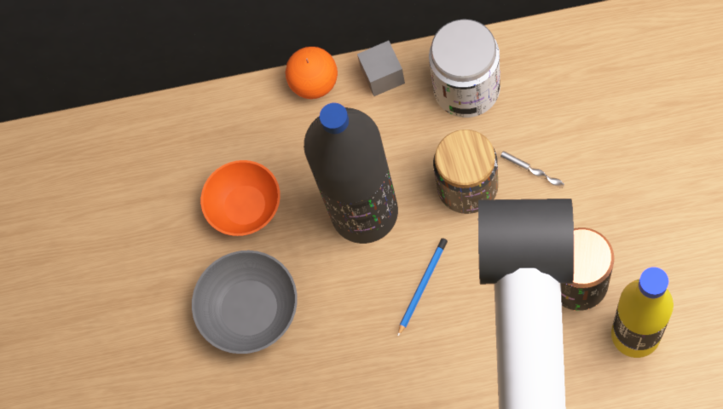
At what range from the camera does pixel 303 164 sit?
1754mm

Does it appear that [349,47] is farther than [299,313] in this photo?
Yes

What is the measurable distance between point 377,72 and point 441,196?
187 mm

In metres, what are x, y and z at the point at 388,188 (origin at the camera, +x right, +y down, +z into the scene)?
(0.032, -0.019, 1.604)

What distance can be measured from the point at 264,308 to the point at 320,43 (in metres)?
0.757

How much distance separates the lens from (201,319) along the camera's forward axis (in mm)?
1670

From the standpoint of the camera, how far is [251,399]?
5.431ft

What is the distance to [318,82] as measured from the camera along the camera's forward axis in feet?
5.687

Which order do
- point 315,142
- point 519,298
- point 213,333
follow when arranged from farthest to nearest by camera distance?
point 213,333, point 315,142, point 519,298

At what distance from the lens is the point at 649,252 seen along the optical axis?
1663mm

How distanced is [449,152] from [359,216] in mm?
135

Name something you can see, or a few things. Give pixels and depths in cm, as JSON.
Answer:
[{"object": "pencil", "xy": [422, 285], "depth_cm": 167.2}]

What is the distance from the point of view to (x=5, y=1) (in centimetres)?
202.6

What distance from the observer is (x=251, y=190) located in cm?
174.5

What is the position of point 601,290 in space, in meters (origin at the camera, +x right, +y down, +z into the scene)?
(0.286, 0.103, 1.590)

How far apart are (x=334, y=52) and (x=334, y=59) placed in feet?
1.859

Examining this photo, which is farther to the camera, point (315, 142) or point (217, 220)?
point (217, 220)

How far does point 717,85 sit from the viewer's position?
1.728 metres
